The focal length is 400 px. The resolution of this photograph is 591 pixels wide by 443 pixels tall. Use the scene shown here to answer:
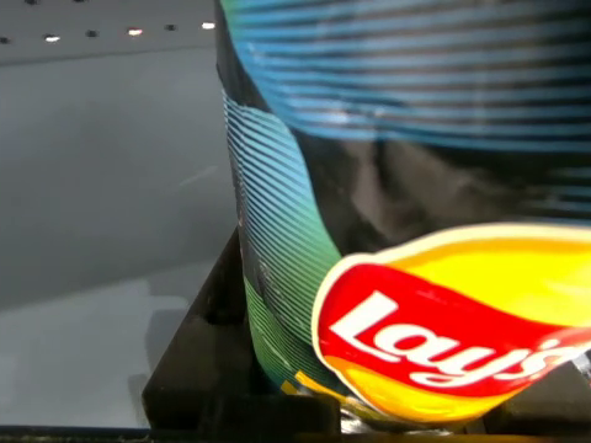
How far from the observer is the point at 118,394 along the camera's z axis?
0.185 meters

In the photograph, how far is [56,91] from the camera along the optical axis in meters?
0.257

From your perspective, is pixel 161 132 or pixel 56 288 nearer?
pixel 56 288

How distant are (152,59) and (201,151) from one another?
85 mm

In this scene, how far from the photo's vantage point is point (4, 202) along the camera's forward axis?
22.0cm

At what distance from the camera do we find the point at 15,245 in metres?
0.210

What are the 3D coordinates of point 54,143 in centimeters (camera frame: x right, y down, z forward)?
(-14.0, -4.6, 24.1)

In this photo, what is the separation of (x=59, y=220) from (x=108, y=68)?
115mm

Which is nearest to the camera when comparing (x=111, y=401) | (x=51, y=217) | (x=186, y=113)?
(x=111, y=401)

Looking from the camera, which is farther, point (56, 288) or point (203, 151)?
point (203, 151)

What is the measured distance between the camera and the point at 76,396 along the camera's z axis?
0.597 feet

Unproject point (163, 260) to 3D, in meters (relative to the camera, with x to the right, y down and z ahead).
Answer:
(-0.070, 0.021, 0.218)

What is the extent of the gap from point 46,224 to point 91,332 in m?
0.066

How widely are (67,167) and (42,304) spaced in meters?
0.080

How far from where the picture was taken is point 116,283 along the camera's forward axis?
0.682 ft

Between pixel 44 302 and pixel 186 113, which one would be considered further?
pixel 186 113

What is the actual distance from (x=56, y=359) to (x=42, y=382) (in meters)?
0.010

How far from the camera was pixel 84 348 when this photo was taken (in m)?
0.192

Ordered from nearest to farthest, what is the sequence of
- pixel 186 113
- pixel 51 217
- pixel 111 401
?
pixel 111 401 < pixel 51 217 < pixel 186 113

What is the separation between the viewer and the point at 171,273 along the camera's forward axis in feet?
0.704

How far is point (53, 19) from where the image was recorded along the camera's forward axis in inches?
10.20

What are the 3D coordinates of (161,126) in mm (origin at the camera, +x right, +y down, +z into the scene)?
(-84, -60, 257)

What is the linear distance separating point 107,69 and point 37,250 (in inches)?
5.19
